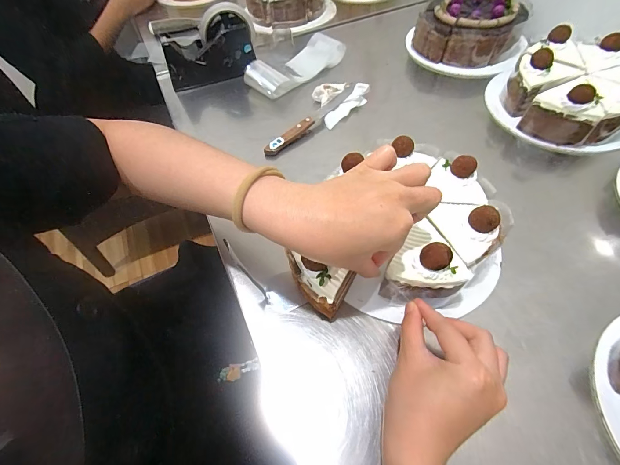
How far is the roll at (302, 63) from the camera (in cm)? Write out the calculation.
Edge pixels: (250, 86), (344, 44)
Actual span ≈ 18.7 cm
Apparent span = √((344 − 250)² + (86 − 44)²) = 103 px
Focal length ≈ 310 px
Distance from the camera = focal length × actual span ÷ apparent span = 310 × 18.7 ÷ 103 = 56.3 cm
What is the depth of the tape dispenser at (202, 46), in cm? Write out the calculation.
Edge pixels: (163, 57), (254, 32)
Actual span ≈ 16.6 cm
Apparent span = √((254 − 163)² + (57 − 32)²) = 94 px
Distance from the camera = focal length × actual span ÷ apparent span = 310 × 16.6 ÷ 94 = 54.7 cm
